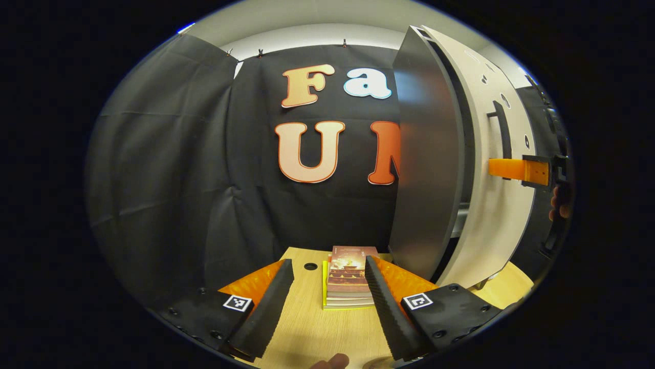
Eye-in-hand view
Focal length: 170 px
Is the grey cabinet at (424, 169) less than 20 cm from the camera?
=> No.
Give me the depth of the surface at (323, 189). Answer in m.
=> 0.718
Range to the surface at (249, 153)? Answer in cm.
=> 72.4
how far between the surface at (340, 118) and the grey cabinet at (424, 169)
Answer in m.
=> 0.476
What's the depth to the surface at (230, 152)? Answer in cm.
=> 65.9
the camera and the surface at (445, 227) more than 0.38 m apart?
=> No.
